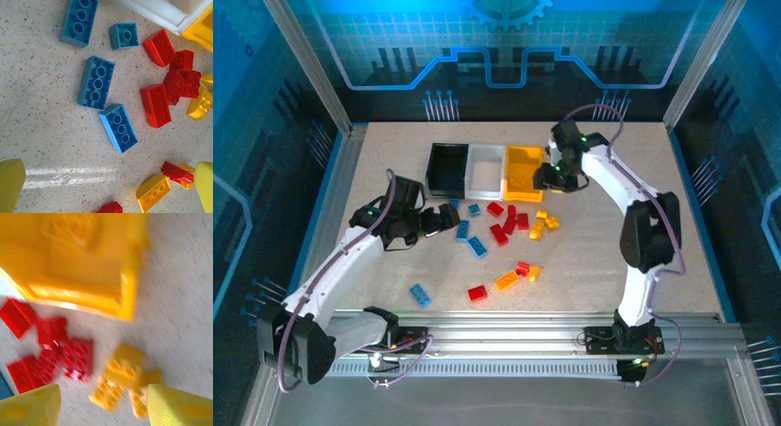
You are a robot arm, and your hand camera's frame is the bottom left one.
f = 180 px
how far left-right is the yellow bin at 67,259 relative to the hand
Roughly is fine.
Maybe 39 millimetres left.
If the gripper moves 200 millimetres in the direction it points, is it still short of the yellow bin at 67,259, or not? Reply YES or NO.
NO.
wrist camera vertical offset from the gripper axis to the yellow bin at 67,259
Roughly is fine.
Just 50 millimetres up.
